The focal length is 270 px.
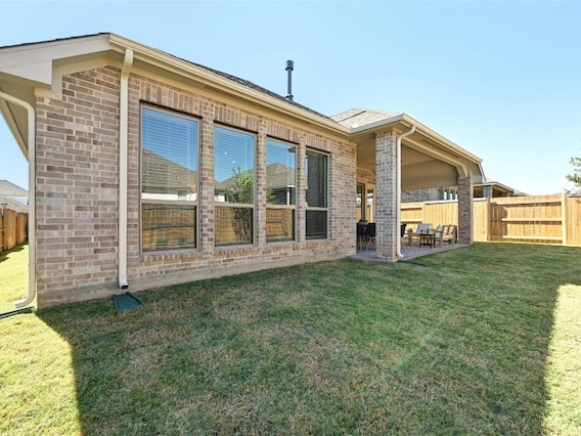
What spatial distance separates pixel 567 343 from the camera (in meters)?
2.92

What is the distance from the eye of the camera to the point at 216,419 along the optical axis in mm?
1743

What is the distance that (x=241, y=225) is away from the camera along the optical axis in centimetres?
564

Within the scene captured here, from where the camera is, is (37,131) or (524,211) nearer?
(37,131)

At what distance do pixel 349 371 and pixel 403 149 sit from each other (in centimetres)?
873

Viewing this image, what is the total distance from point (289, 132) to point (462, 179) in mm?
8964

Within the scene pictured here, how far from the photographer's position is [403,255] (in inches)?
311

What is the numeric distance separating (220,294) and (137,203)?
1.94m

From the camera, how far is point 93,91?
3.84 m

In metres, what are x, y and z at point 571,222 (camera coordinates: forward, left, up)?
(11.60, -11.84, -0.19)

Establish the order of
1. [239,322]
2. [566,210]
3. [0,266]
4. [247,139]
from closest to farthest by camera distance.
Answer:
[239,322]
[247,139]
[0,266]
[566,210]

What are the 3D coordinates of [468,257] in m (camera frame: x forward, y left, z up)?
(8.32, -5.45, -1.20)

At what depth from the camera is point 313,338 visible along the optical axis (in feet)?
9.43

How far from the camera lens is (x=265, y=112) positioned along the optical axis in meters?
5.83

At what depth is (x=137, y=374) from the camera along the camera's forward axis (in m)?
2.17

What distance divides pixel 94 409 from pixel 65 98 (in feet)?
12.9

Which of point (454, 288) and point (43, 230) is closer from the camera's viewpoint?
point (43, 230)

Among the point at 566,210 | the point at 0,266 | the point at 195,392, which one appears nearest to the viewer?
the point at 195,392

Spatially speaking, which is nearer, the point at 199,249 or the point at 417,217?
the point at 199,249

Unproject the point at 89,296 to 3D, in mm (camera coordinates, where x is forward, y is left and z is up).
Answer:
(3766, 2900, -1128)

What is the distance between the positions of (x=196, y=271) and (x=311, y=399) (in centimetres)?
343

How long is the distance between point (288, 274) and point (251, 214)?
152 cm

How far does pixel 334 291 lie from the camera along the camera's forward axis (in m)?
4.51
